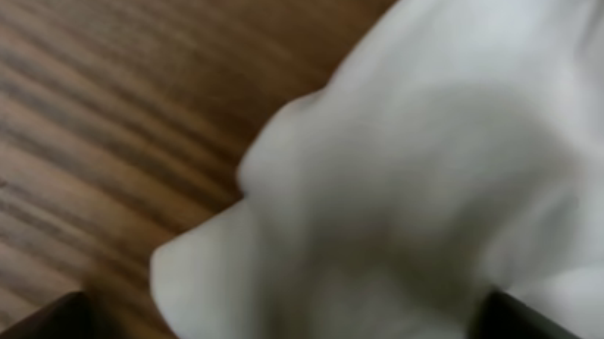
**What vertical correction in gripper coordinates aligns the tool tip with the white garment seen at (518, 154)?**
28 millimeters up

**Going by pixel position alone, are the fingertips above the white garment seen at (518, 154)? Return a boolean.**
False

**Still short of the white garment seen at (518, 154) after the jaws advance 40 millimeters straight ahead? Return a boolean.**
False

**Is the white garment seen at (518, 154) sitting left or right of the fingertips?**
right

